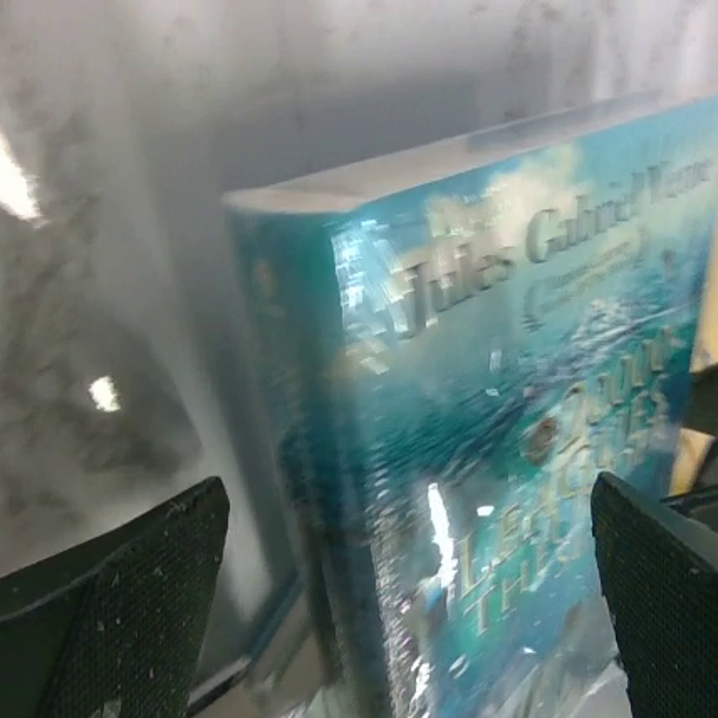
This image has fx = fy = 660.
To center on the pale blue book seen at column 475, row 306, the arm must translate right.
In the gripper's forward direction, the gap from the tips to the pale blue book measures 1.4 cm.
